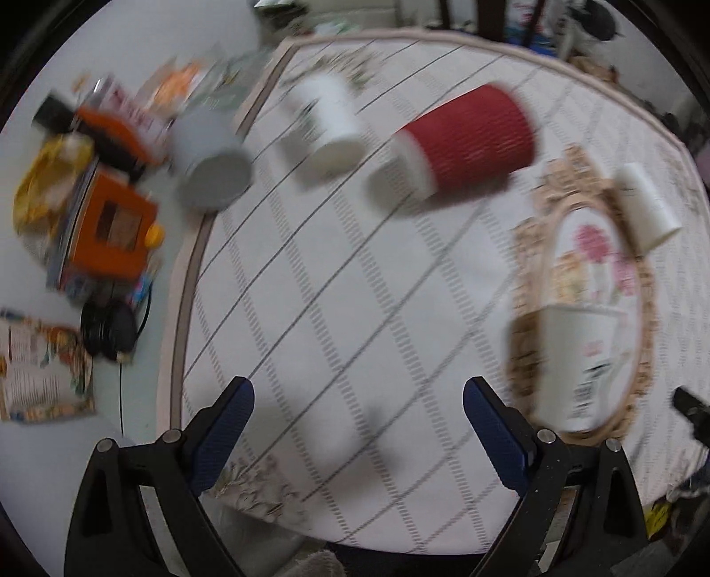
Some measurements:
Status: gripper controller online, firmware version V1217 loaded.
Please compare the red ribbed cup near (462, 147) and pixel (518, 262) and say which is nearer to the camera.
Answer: the red ribbed cup near (462, 147)
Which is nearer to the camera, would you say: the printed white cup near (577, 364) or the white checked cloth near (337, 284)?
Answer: the printed white cup
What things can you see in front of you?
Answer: I can see several cups, a patterned tablecloth, an ornate oval frame or tray with a flower design, and assorted clutter off to the left.
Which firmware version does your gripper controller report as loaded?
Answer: My gripper controller reports firmware version V1217.
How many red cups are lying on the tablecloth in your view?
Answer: Just one
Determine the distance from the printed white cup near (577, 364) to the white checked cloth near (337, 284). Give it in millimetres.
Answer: 191 millimetres
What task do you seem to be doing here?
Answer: I seem to be getting ready to pick up or arrange the cups on the table.
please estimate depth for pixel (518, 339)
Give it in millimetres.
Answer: 193 millimetres
